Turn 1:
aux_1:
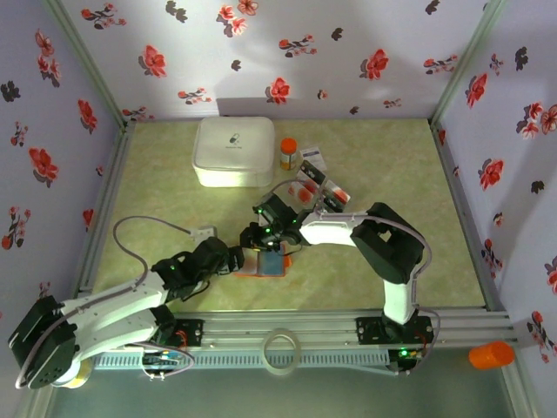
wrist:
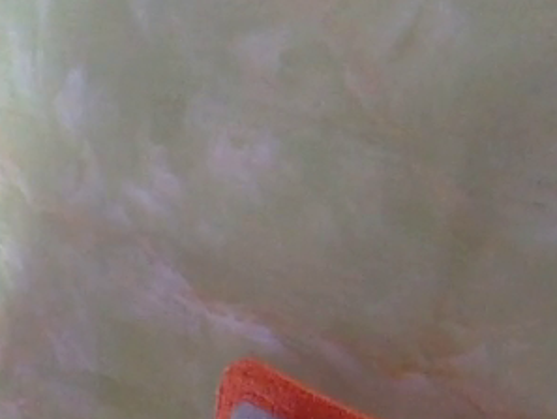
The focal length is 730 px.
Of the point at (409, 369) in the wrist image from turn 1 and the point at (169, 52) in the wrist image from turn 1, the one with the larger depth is the point at (169, 52) in the wrist image from turn 1.
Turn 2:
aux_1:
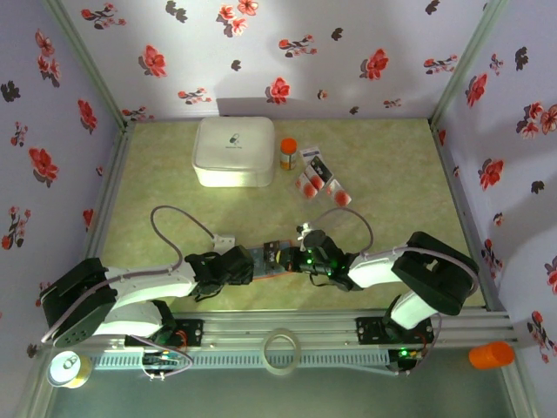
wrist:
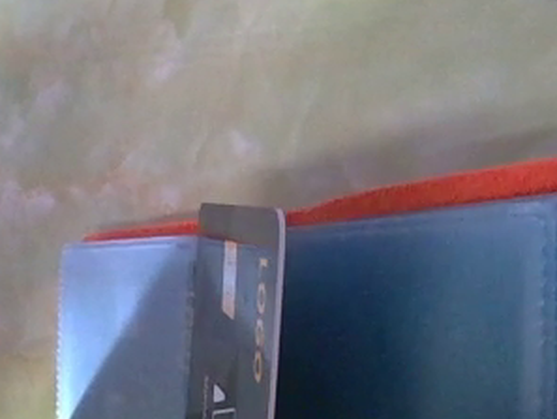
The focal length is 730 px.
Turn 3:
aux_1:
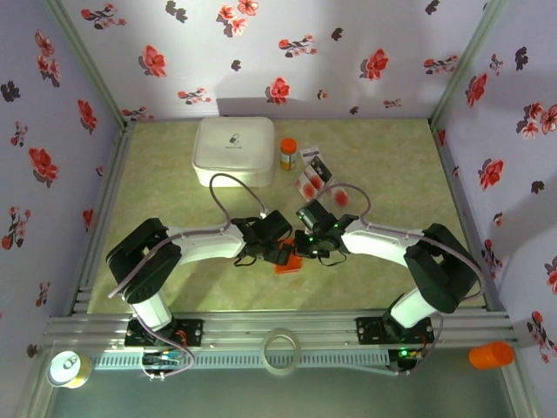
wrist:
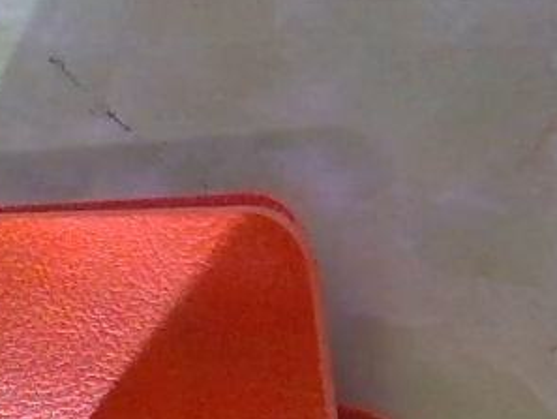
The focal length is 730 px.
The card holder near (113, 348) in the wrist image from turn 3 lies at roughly 10.4 centimetres from the camera.
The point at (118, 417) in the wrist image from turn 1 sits 16.4 centimetres from the camera.
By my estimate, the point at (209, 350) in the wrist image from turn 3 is 9.9 centimetres from the camera.
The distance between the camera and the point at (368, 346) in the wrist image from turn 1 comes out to 11.3 centimetres.
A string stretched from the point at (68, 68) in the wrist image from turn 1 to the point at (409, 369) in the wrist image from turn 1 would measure 9.5 centimetres.
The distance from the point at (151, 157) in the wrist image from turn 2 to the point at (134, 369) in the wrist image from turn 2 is 5.2 centimetres.
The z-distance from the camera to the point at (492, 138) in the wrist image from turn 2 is 10.8 centimetres.
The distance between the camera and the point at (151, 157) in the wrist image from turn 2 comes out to 17.0 centimetres.
